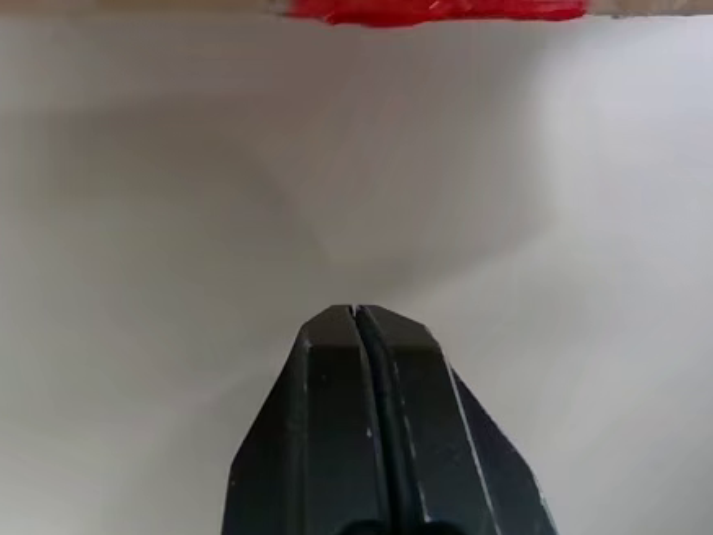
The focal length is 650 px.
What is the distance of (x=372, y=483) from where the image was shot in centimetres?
6.0

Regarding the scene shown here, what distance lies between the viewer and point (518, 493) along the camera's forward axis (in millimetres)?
62

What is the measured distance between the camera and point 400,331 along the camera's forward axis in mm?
83

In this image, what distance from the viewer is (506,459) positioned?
0.065 meters

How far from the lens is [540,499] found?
62 millimetres

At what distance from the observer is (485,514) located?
0.194 feet

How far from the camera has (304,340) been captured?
7.8cm

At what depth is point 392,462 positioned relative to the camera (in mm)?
64
